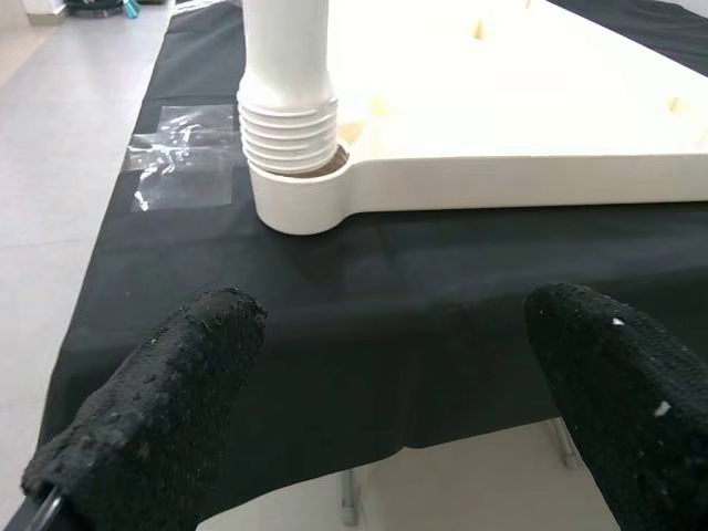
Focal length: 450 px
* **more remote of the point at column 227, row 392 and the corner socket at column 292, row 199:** The corner socket at column 292, row 199.
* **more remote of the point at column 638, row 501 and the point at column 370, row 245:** The point at column 370, row 245.
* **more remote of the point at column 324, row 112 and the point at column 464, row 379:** The point at column 464, row 379.
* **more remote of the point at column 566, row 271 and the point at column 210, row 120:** The point at column 210, row 120.
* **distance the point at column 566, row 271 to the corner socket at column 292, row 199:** 155 mm.
